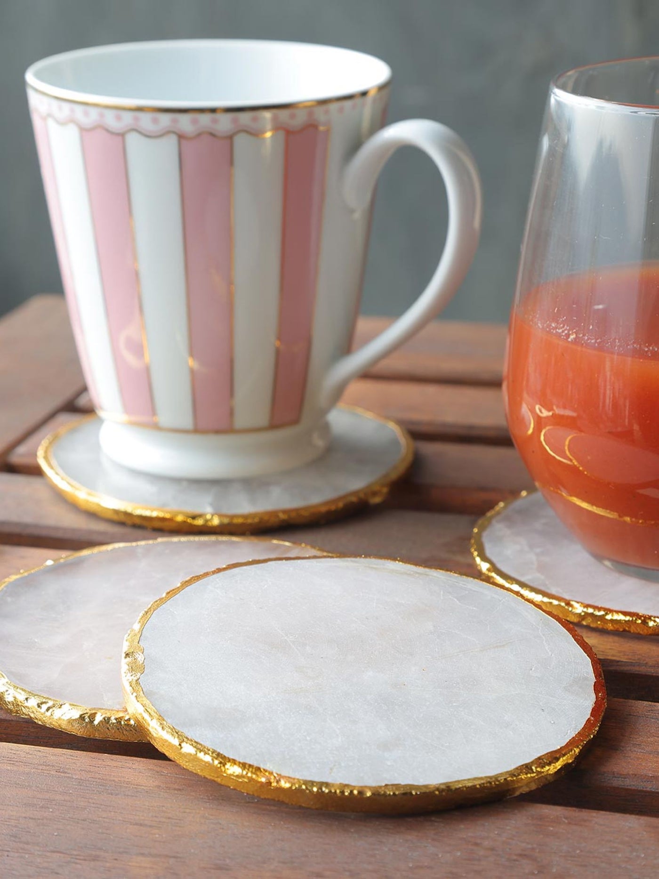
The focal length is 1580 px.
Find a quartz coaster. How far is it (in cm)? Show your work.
Pixel: (361, 683)
Edge pixels: (122, 665), (604, 704)
Apparent span = sqrt((604 - 122)^2 + (704 - 665)^2) = 484 px
Physical span: about 10.0 cm
Distance = focal length * physical span / apparent span = 1580 * 10.0 / 484 = 32.6 cm
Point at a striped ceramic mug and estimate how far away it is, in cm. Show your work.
Pixel: (227, 240)
Edge pixels: (227, 43), (227, 475)
Apparent span = 475 - 43 = 432 px
Physical span: about 11.2 cm
Distance = focal length * physical span / apparent span = 1580 * 11.2 / 432 = 41.0 cm
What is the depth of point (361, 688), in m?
0.327
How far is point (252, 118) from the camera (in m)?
0.389
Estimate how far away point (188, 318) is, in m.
0.408
